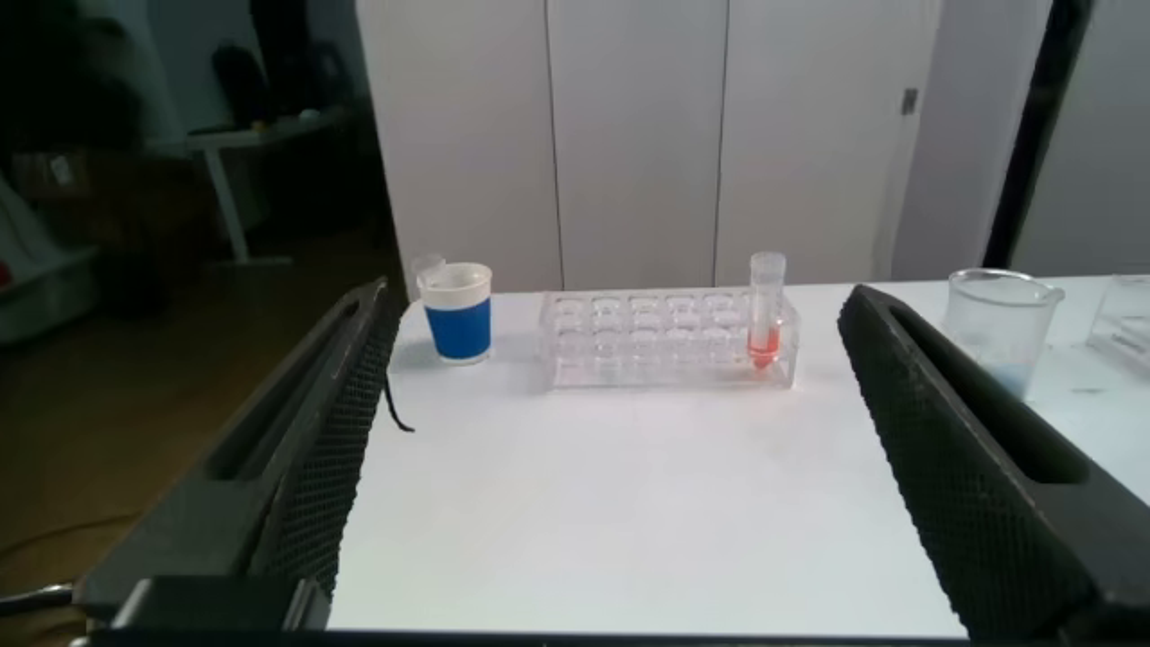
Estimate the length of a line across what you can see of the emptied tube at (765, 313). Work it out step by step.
Real size ≈ 10.8 cm
Edges: (764, 367), (767, 252)
Apparent size = √((767 - 764)² + (367 - 252)²) = 115 px
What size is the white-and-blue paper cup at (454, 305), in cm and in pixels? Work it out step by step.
Real size ≈ 10.6 cm
Edges: (454, 263), (454, 362)
Apparent size = 362 - 263 = 99 px
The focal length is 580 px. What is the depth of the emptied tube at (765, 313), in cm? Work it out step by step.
Distance = focal length · real size / apparent size = 580 · 10.8 / 115 = 54.5 cm
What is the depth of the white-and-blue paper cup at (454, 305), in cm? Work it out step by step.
Distance = focal length · real size / apparent size = 580 · 10.6 / 99 = 62.1 cm
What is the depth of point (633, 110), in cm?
134.3
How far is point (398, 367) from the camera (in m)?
0.62
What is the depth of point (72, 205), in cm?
287.4
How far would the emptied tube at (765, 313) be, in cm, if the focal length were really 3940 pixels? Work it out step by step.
Distance = focal length · real size / apparent size = 3940 · 10.8 / 115 = 370.0 cm
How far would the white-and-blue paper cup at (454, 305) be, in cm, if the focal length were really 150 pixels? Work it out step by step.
Distance = focal length · real size / apparent size = 150 · 10.6 / 99 = 16.1 cm
